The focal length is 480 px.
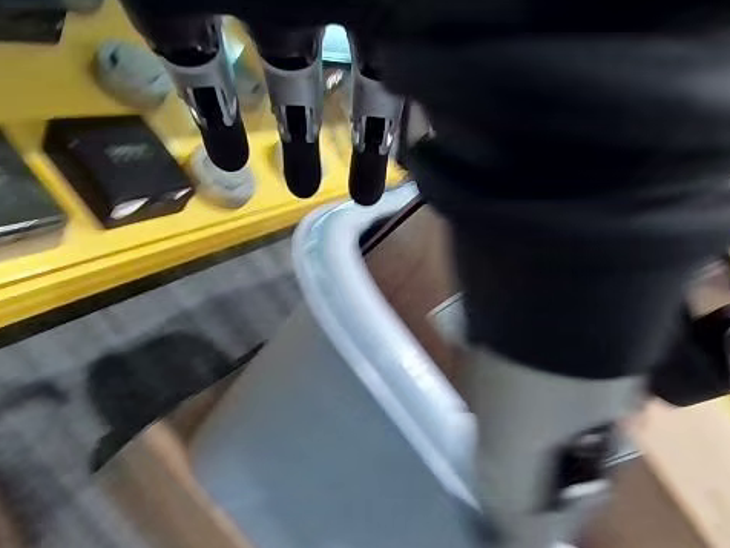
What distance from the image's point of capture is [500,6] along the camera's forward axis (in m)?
0.075

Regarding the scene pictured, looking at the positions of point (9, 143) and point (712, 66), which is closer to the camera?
point (712, 66)

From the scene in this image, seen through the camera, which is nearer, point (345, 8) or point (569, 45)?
point (569, 45)

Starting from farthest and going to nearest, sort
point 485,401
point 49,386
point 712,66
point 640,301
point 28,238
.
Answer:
point 49,386, point 28,238, point 485,401, point 640,301, point 712,66

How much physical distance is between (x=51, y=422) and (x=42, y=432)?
1.5cm

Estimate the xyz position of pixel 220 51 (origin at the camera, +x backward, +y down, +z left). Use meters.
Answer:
(-0.146, -0.064, 0.042)

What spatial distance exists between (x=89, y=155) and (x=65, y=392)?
0.305 meters

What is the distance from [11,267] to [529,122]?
505mm

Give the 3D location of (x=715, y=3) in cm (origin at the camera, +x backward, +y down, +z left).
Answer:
(-6.7, -3.4, -4.5)

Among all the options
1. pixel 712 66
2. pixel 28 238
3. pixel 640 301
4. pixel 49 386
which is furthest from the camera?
pixel 49 386

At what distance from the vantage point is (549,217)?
87mm

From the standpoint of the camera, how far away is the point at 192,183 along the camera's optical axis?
597 millimetres

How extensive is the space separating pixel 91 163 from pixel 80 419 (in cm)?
32.2

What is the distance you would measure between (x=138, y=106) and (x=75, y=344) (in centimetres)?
33.4

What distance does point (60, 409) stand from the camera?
582mm

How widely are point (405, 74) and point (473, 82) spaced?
13mm

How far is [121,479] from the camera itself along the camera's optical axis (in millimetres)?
516

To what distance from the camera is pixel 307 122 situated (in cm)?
19.6

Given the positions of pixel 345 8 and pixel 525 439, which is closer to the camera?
pixel 345 8

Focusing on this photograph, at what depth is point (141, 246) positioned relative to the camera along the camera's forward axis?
1.782 feet

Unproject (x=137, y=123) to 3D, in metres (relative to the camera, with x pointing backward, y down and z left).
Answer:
(-0.587, -0.178, 0.273)

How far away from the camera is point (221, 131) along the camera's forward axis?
0.578ft

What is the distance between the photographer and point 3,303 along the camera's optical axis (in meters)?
0.427
